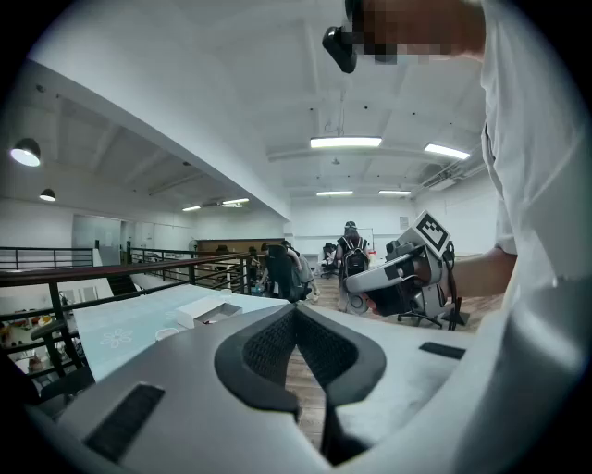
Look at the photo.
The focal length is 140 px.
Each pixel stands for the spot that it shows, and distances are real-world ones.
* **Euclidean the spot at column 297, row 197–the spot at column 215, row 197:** 369 centimeters
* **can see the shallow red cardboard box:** no
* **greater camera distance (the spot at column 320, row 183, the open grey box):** the spot at column 320, row 183
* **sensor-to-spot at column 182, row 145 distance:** 108 centimeters
